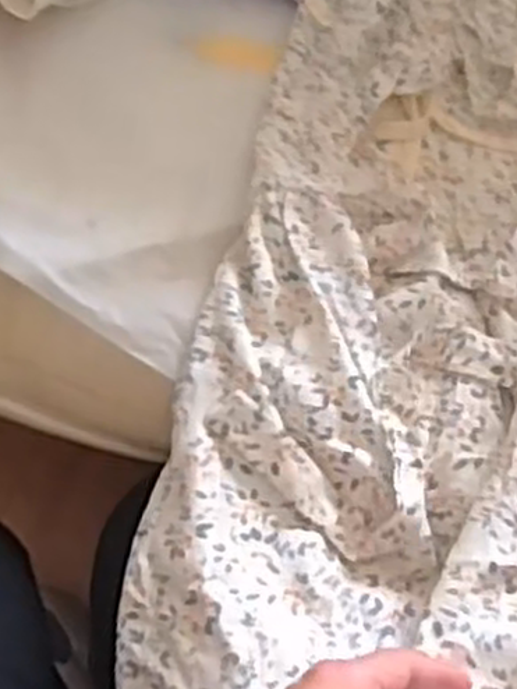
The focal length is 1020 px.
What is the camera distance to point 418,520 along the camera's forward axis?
0.538 metres

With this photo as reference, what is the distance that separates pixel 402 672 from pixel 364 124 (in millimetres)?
313

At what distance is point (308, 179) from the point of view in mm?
601

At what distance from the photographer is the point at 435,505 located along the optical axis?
545 millimetres

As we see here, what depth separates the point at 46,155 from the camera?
652 mm

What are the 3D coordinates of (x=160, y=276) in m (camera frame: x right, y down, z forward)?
(-0.057, -0.040, 0.596)

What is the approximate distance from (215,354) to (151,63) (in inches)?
9.03

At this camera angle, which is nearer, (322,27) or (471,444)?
(471,444)

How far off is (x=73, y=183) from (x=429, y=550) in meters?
0.307

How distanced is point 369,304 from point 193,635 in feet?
0.630

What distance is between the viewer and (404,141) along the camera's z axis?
2.048ft

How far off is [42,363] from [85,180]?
124mm

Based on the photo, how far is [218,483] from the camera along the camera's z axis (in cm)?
53.6

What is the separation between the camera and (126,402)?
1.868ft

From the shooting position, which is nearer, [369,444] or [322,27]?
[369,444]

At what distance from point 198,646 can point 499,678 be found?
0.142 metres

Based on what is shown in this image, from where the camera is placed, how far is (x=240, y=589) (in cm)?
51.3

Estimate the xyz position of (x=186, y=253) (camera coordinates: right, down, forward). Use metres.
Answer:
(-0.043, -0.055, 0.606)

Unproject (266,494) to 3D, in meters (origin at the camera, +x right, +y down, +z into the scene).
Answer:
(0.004, 0.074, 0.538)

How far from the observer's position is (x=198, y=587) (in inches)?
20.05
